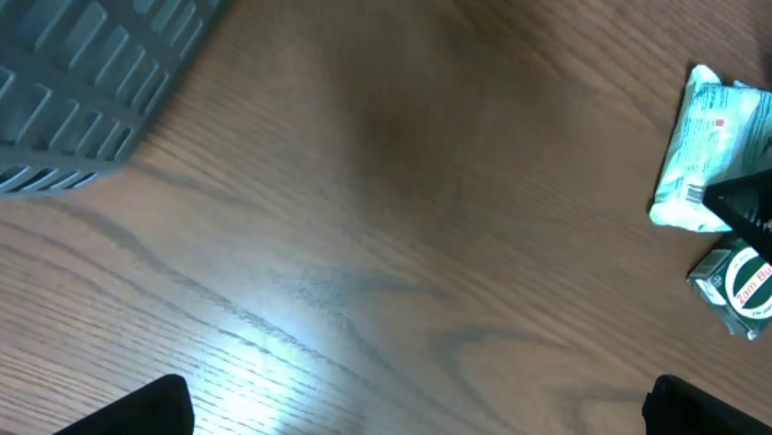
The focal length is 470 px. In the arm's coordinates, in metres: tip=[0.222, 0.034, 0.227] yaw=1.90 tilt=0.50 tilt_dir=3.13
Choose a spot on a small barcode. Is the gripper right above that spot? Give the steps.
Small barcode: pixel (695, 190)
Going straight down, the gripper lands at: (354, 288)
Offset right in the picture ≈ 0.248 m
Offset up in the picture ≈ 0.073 m
Picture right, in the arm's axes = (cos(yaw), sin(yaw)) = (cos(1.90), sin(1.90)) = (-0.323, 0.946)
Picture up, in the arm's axes = (-sin(yaw), cos(yaw)) = (-0.946, -0.323)
Move = offset right * picture right + offset up * picture up = 0.248 * (-0.323, 0.946) + 0.073 * (-0.946, -0.323) = (-0.149, 0.211) m
New position = tip + move = (0.222, 0.034) + (-0.149, 0.211) = (0.073, 0.245) m
Distance to move = sqrt((-0.149)^2 + 0.211^2) = 0.258 m
Lined up (within 0.02 m)? 0.258 >= 0.02, so no
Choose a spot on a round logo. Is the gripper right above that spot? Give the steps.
Round logo: pixel (756, 284)
Going straight down, the gripper lands at: (354, 288)
Offset right in the picture ≈ 0.302 m
Offset up in the picture ≈ 0.002 m
Picture right, in the arm's axes = (cos(yaw), sin(yaw)) = (cos(1.90), sin(1.90)) = (-0.323, 0.946)
Picture up, in the arm's axes = (-sin(yaw), cos(yaw)) = (-0.946, -0.323)
Move = offset right * picture right + offset up * picture up = 0.302 * (-0.323, 0.946) + 0.002 * (-0.946, -0.323) = (-0.099, 0.285) m
New position = tip + move = (0.222, 0.034) + (-0.099, 0.285) = (0.123, 0.319) m
Distance to move = sqrt((-0.099)^2 + 0.285^2) = 0.302 m
Lined up (within 0.02 m)? 0.302 >= 0.02, so no
